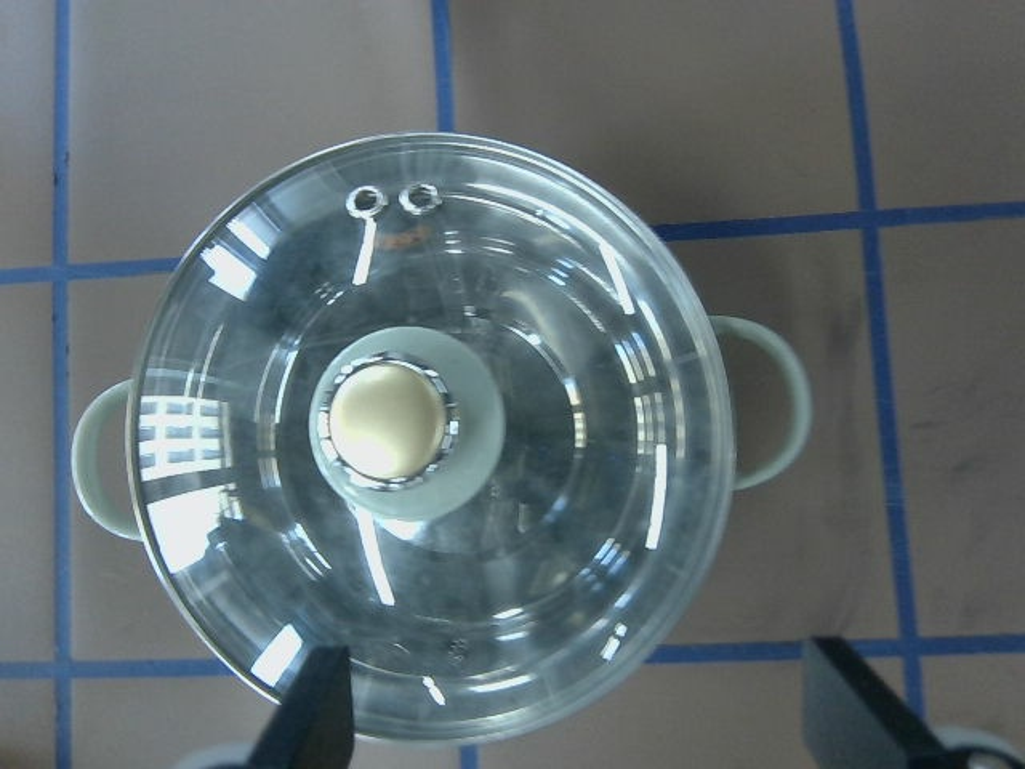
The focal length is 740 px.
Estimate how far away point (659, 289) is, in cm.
30.1
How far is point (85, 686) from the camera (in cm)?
43.8
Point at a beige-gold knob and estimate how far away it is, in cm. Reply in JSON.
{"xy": [386, 417], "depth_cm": 23.1}
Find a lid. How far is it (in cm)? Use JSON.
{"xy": [433, 433], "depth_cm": 23.1}
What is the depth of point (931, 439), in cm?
41.6
